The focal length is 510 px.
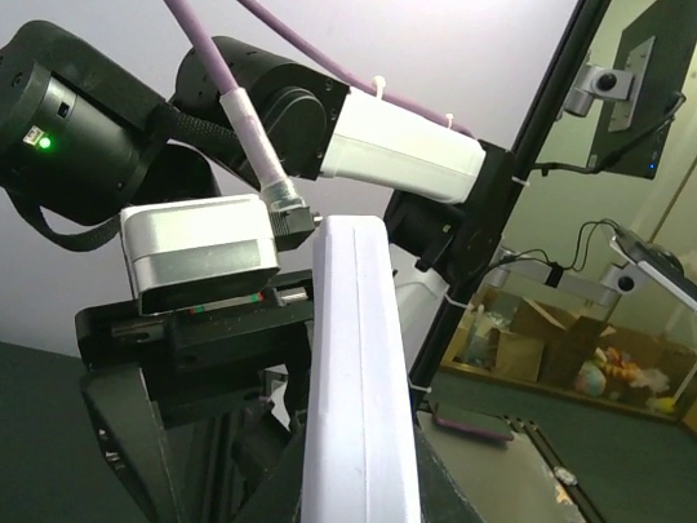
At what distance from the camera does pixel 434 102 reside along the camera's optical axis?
0.693 m

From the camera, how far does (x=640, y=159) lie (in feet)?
1.787

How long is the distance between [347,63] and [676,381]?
3.625m

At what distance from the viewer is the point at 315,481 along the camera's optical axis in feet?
0.202

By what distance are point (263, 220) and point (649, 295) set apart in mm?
3482

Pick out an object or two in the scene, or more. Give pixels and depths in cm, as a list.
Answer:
- monitor [644,70]: 63.4 cm

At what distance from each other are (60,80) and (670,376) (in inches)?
155.03

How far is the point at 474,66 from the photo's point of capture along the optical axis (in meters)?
0.684

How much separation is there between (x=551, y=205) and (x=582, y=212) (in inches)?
7.67

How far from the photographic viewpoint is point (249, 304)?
20.6 cm

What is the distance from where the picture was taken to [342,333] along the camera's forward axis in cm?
7.7

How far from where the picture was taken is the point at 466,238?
431mm

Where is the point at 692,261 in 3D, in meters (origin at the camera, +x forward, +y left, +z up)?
(2.956, -2.045, 0.000)

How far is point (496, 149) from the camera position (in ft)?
1.361

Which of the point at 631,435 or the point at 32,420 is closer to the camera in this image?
the point at 32,420

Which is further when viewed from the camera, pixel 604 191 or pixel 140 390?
pixel 604 191

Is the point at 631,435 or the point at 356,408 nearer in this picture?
the point at 356,408

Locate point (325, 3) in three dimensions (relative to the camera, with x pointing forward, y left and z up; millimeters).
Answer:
(630, 28, 318)
